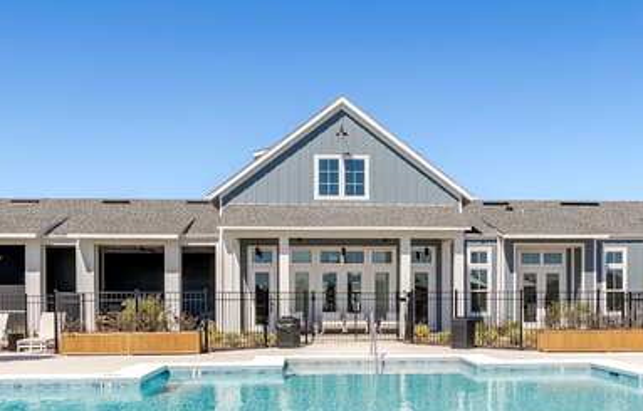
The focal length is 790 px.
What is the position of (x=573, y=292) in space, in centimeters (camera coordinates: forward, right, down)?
(2836, 910, 316)

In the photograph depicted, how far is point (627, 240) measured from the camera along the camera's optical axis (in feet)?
93.8

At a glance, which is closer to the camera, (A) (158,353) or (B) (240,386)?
(B) (240,386)

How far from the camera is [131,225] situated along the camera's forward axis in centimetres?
2774

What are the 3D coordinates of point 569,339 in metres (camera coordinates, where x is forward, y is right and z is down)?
(20.63, 6.52, 3.53)

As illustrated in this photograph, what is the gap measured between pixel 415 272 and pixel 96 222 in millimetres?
11381

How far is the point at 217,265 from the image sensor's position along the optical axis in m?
26.0

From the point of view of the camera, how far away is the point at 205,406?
1417cm

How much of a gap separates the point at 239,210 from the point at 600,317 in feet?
38.2

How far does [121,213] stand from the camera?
29746 mm

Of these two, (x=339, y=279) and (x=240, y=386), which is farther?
(x=339, y=279)

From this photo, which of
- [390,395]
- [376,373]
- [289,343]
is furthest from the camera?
[289,343]

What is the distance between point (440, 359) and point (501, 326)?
7.00m

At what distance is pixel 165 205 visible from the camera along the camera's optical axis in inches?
1233

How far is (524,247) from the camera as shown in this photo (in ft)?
93.4

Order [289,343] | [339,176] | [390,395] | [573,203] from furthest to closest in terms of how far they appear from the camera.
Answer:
1. [573,203]
2. [339,176]
3. [289,343]
4. [390,395]

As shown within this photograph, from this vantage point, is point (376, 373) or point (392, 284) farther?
point (392, 284)

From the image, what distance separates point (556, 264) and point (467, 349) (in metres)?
9.03

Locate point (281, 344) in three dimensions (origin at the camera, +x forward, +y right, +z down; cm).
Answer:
(2205, -111, 386)

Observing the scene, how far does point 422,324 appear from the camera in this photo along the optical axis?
25.0 metres

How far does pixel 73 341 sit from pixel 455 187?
13.1 meters

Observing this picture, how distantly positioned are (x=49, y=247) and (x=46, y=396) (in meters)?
14.3

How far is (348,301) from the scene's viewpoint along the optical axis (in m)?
27.7
